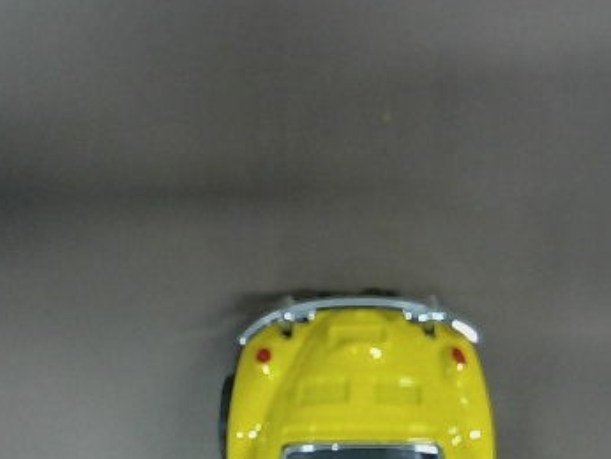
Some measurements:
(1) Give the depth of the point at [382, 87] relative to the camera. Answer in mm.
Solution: It's roughly 138 mm from the lens.
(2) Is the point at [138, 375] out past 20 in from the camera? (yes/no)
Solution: no
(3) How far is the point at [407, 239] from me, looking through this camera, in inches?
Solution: 5.7 in or so.
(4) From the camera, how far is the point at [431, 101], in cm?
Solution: About 13.8 cm from the camera.
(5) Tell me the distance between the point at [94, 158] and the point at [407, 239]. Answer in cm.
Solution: Estimated: 5.8 cm.
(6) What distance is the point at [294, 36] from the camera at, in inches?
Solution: That's 5.4 in.
